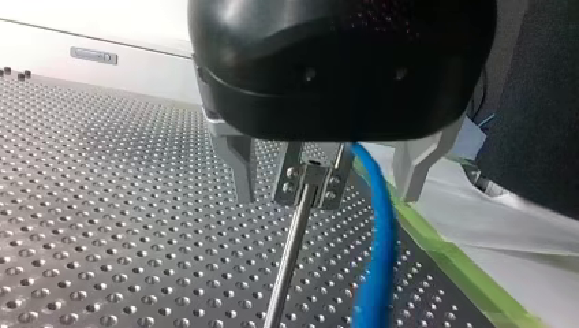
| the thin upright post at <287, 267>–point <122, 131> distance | 42 cm |
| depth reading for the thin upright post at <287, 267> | 19 cm |
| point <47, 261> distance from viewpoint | 27 cm |
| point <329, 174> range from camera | 18 cm |
